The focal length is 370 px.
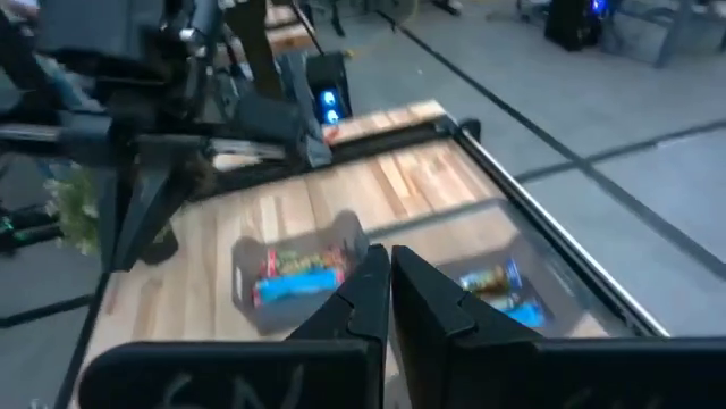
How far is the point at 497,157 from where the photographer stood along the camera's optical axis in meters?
2.196

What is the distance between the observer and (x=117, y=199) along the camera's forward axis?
207 mm

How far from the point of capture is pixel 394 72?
334.9 cm

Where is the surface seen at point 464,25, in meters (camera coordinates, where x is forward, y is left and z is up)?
(4.063, -1.135, 1.936)

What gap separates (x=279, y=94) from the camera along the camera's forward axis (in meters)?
0.673

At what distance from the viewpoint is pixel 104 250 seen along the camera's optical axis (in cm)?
20.0

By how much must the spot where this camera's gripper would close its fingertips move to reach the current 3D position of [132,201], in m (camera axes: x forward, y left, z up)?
(0.096, 0.139, 0.018)

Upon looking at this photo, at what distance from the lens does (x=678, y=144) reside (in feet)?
6.908

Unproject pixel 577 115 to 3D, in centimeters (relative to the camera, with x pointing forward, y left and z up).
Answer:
(245.2, -144.3, 57.3)

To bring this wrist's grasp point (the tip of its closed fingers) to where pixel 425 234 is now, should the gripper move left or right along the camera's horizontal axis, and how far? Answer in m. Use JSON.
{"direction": "right", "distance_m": 0.100}

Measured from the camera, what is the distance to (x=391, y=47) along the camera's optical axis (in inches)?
150.86

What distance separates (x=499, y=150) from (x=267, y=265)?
198.1cm

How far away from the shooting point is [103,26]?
0.564ft

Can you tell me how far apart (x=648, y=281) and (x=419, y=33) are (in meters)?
3.395

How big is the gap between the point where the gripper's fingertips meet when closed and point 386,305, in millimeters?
39

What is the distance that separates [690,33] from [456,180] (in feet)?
11.634

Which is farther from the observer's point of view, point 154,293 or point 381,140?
point 381,140

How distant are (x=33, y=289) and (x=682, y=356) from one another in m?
2.446

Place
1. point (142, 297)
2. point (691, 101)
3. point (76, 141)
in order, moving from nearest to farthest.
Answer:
point (76, 141), point (142, 297), point (691, 101)

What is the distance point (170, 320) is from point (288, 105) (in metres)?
0.483

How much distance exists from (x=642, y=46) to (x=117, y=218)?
13.315ft

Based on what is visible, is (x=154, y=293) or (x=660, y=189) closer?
(x=154, y=293)

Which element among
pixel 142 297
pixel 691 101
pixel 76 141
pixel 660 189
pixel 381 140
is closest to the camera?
pixel 76 141

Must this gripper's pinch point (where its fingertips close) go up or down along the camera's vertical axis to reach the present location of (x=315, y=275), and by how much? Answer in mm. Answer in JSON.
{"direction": "down", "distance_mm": 89}

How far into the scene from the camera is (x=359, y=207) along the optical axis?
27.97 inches

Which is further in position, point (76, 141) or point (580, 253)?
point (580, 253)

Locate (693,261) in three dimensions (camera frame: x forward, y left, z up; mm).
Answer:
(1511, -1368, -249)
